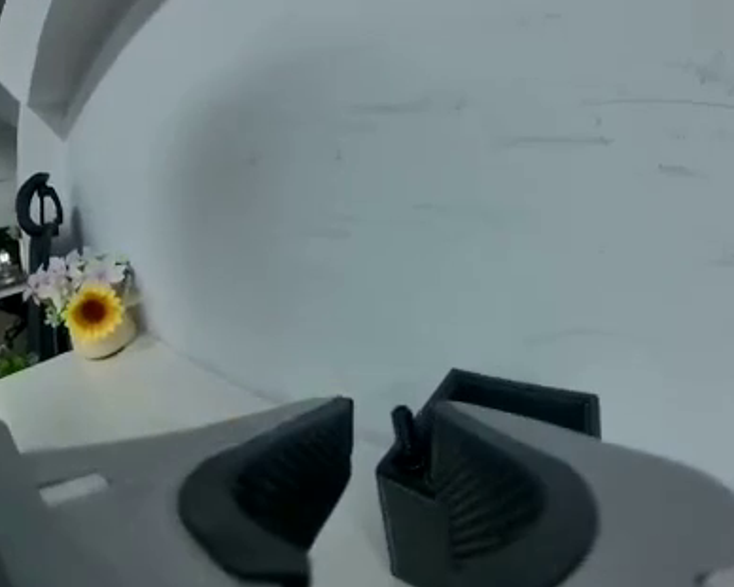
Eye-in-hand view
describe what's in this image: A wrist-camera view shows two dark gripper fingers over a white surface with a black open container between and behind them, a small pot of flowers at the left, and a scuffed pale wall behind.
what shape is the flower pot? The flower pot is rounded.
How distant is the holder at (523,402) from the spot at (280,218), in cm? Reply in plain English. The distance is about 22.8 centimetres.
how far away is the holder at (523,402) from the camera in this shot
Answer in cm. Reply in plain English. About 13.8 centimetres from the camera.
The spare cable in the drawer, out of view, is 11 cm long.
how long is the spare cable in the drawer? The spare cable is 11 cm long.
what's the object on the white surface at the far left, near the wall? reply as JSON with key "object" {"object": "potted flowers"}
what depth is the spot at (632,180) at
Answer in cm. Reply in plain English. Looks like 11.4 centimetres.
Could you estimate how far the spot at (280,218) is from the camera, in cm? Reply in plain English. Depth: 24.2 centimetres.
